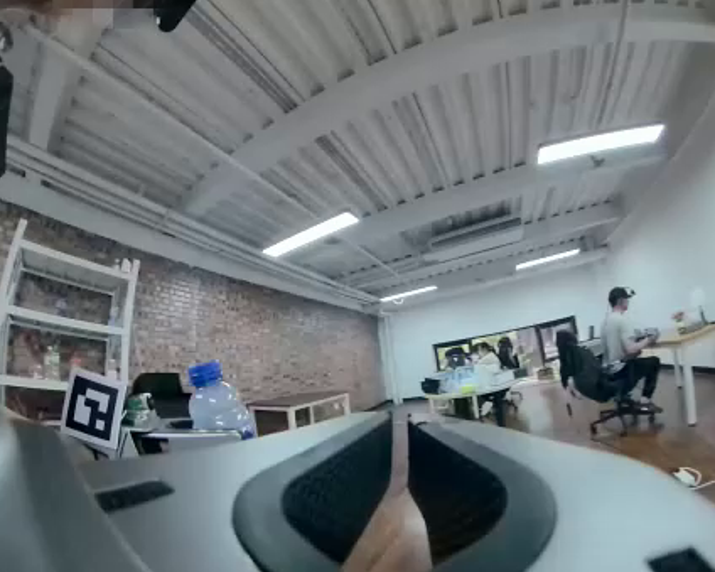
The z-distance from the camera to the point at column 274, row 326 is 3.65 meters.
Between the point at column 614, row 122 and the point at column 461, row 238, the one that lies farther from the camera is the point at column 461, row 238.
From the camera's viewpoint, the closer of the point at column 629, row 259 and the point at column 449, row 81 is the point at column 449, row 81.
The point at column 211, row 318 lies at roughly 2.86 meters from the camera.
